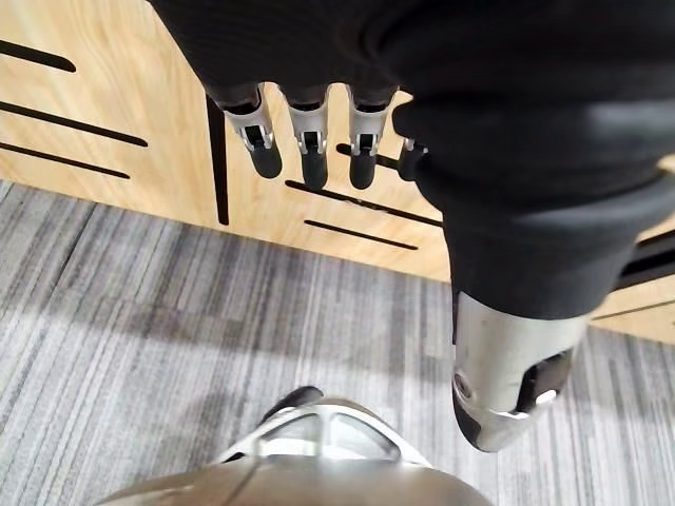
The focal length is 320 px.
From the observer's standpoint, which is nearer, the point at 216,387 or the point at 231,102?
the point at 231,102

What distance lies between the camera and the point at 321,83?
0.117 metres

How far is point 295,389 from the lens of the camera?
0.670 metres

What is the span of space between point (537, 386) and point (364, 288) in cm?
70.7

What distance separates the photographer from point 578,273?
0.071 m

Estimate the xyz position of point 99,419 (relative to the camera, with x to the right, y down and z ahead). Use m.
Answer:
(-0.440, 0.279, 0.569)

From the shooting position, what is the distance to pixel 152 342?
0.627 metres

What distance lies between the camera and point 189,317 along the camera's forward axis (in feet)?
2.162

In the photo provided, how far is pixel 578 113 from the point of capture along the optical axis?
5.1cm

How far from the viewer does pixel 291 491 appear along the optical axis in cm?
19.0

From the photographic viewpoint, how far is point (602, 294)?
0.076 metres

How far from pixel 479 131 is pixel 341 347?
70.9 centimetres

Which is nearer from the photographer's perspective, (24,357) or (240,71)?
(240,71)

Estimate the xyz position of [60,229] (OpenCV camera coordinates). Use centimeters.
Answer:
(-58.1, -6.8, 64.9)

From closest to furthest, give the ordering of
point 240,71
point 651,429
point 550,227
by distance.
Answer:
point 550,227 → point 240,71 → point 651,429

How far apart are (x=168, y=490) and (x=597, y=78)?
26.1cm

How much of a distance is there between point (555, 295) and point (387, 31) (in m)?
0.075
